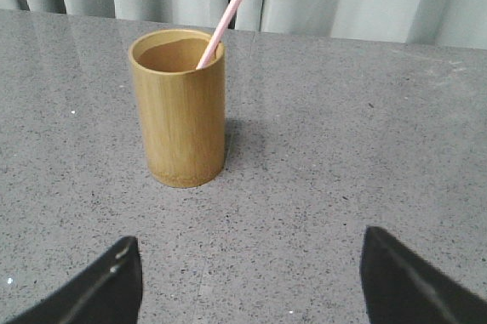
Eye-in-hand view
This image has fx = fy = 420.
What's the end-to-end length of the tan bamboo cylinder at (180, 107)?
(A) 8.4 cm (B) 14.6 cm (C) 4.8 cm
Answer:
B
Could you tell me the width of the tan bamboo cylinder at (180, 107)?
(A) 3.9 cm (B) 2.0 cm (C) 7.4 cm (D) 1.0 cm
Answer:
C
How much distance lies between the pale pink chopstick at (232, 7) and the tan bamboo cylinder at (180, 107), point to point?
(A) 60.2 cm (B) 17.7 cm (C) 32.6 cm (D) 9.6 cm
Answer:
D
